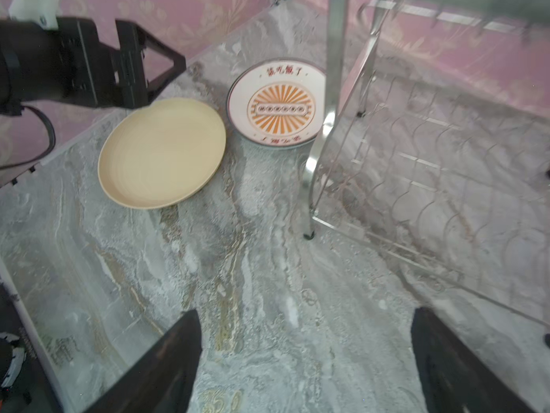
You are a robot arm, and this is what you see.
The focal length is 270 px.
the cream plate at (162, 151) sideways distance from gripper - left 24.3 cm
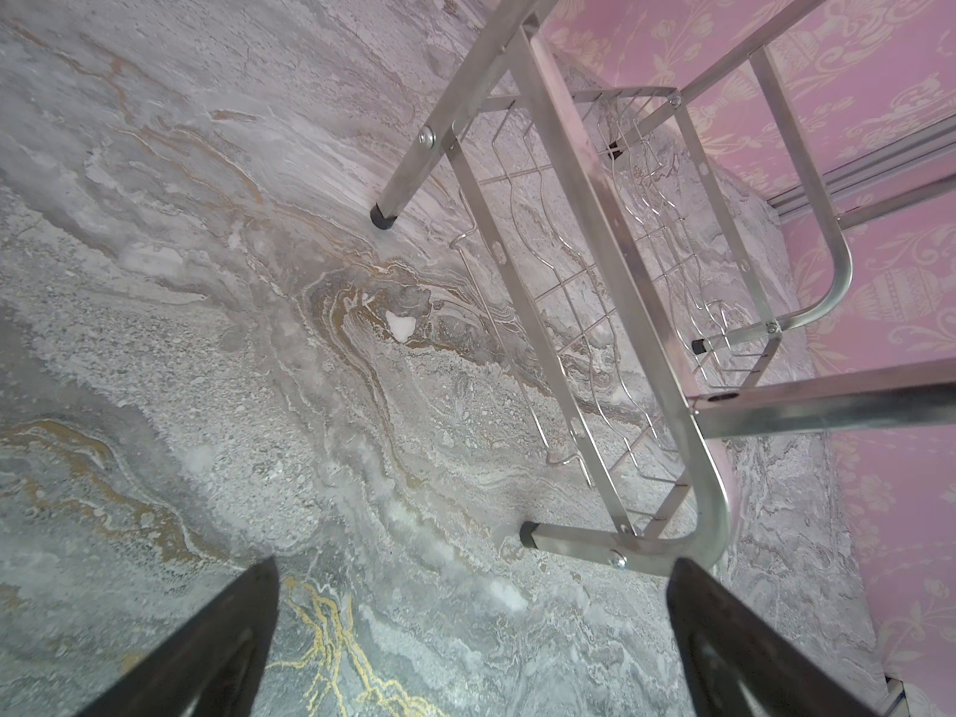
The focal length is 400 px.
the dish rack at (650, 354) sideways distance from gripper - right 6.7 cm
